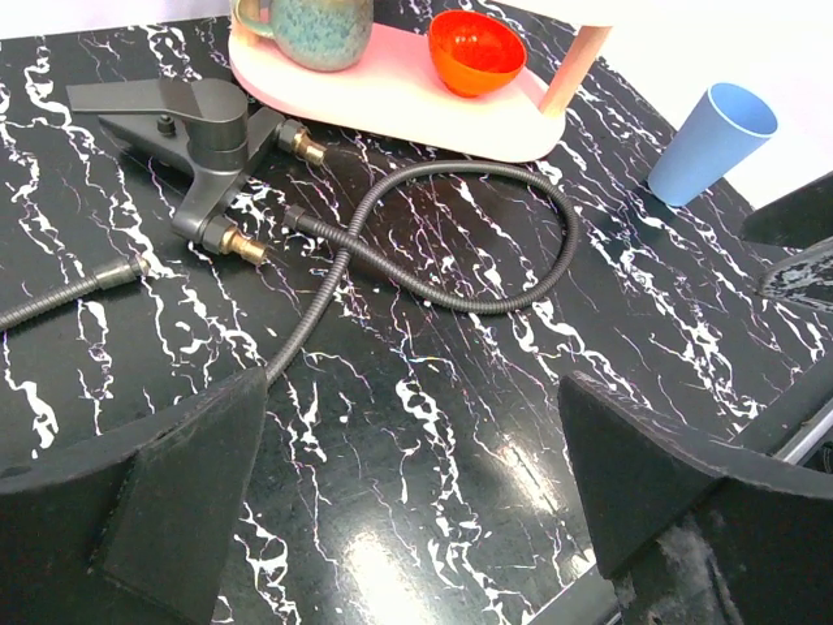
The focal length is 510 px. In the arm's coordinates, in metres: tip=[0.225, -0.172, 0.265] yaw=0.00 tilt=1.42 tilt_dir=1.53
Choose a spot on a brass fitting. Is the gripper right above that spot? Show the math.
Brass fitting: pixel (236, 241)
Going straight down, the gripper lands at: (329, 524)
Error right in the picture ≈ -0.102 m
Error up in the picture ≈ 0.213 m
Picture right, in the arm's axes = (cos(yaw), sin(yaw)) = (cos(0.00), sin(0.00)) = (1.000, 0.000)
Picture up, in the arm's axes = (-sin(yaw), cos(yaw)) = (0.000, 1.000)
Move = error right * picture right + error up * picture up = -0.102 * (1.000, 0.000) + 0.213 * (0.000, 1.000) = (-0.102, 0.213) m
Goal = tip + move = (0.225, -0.172) + (-0.102, 0.213) = (0.123, 0.041) m
Distance to move = sqrt((-0.102)^2 + 0.213^2) = 0.236 m
Lined up (within 0.02 m)? 0.236 >= 0.02, so no
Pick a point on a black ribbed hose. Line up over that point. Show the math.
Black ribbed hose: pixel (296, 220)
Going straight down, the gripper lands at: (329, 524)
Error right in the picture ≈ -0.057 m
Error up in the picture ≈ 0.250 m
Picture right, in the arm's axes = (cos(yaw), sin(yaw)) = (cos(0.00), sin(0.00)) = (1.000, 0.000)
Picture up, in the arm's axes = (-sin(yaw), cos(yaw)) = (0.000, 1.000)
Move = error right * picture right + error up * picture up = -0.057 * (1.000, 0.000) + 0.250 * (0.000, 1.000) = (-0.057, 0.250) m
Goal = tip + move = (0.225, -0.172) + (-0.057, 0.250) = (0.168, 0.078) m
Distance to move = sqrt((-0.057)^2 + 0.250^2) = 0.256 m
Lined up already (within 0.02 m)? 0.256 >= 0.02, so no
